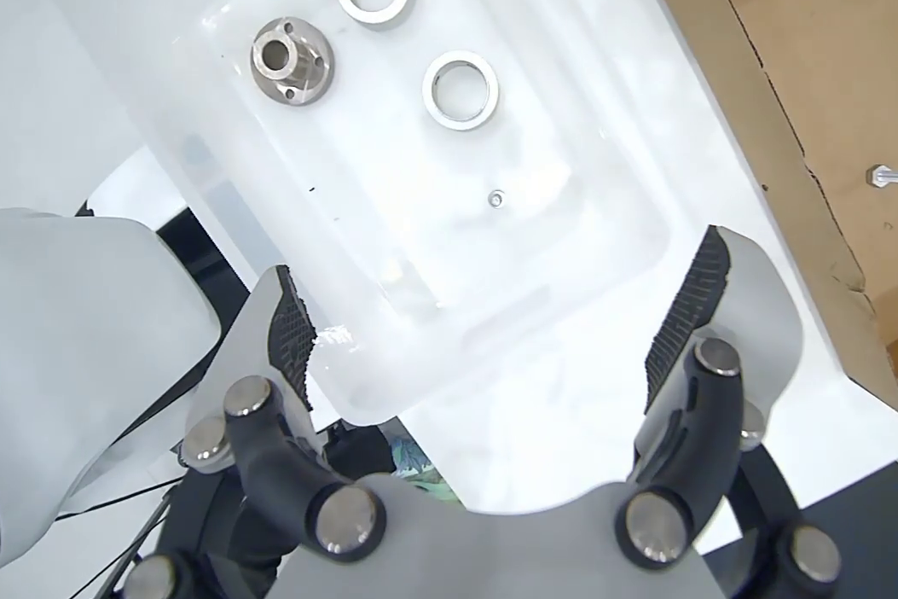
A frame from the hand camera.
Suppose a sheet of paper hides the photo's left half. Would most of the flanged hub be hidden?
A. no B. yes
B
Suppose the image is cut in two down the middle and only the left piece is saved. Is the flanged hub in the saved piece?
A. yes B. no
A
